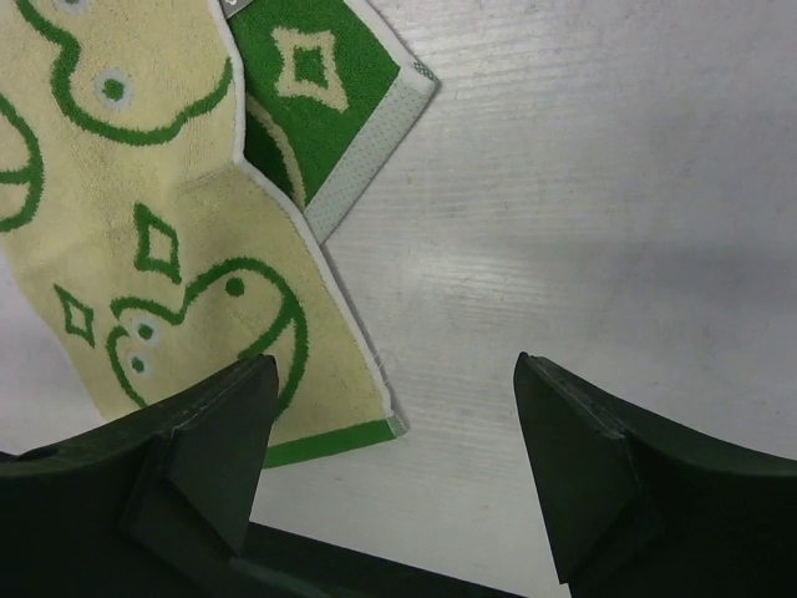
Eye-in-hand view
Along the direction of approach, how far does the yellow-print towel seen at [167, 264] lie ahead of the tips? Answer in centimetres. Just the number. 11.7
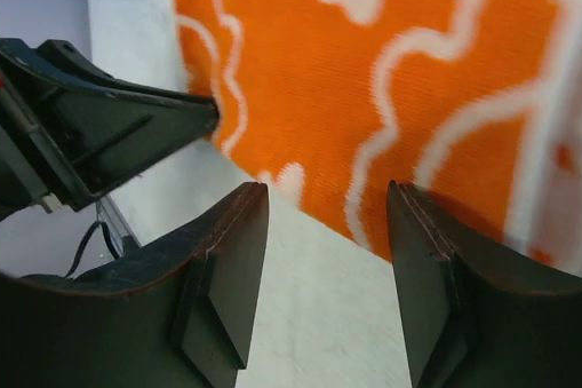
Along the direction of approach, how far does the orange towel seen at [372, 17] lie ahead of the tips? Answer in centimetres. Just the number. 4.1
